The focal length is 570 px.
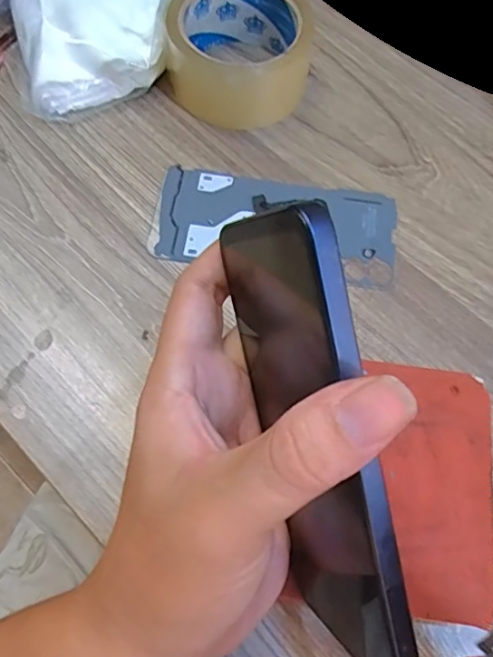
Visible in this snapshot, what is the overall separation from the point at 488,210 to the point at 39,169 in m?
0.299

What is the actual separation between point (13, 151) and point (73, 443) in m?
0.203

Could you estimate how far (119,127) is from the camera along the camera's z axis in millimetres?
393

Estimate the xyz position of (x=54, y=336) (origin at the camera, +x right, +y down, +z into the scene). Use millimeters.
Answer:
(-110, 5, 328)

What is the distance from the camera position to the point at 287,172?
38.3 cm

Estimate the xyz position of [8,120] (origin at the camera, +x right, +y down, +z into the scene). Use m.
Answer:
(-0.162, -0.141, 0.389)

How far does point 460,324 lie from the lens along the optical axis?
0.341m

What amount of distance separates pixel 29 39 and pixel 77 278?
0.177 metres

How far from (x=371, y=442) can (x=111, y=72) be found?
0.331 m

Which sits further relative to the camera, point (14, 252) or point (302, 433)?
point (14, 252)

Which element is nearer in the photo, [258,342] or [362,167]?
[258,342]

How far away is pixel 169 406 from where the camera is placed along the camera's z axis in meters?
0.196

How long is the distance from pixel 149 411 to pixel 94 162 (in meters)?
0.238

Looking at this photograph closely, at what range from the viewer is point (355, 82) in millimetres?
418

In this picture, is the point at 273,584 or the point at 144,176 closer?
the point at 273,584

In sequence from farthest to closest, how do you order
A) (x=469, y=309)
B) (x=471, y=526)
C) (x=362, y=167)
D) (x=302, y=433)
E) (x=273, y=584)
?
(x=362, y=167) > (x=469, y=309) > (x=471, y=526) > (x=273, y=584) > (x=302, y=433)

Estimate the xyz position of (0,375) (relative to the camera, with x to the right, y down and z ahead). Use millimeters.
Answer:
(-136, 26, 316)

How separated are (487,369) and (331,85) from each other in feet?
0.765

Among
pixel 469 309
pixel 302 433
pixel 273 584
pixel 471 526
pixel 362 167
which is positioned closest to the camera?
pixel 302 433

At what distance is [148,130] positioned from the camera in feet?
1.284

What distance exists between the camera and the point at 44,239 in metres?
0.355

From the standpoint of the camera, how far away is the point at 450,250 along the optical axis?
36.2 cm

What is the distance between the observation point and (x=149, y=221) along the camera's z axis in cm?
36.3
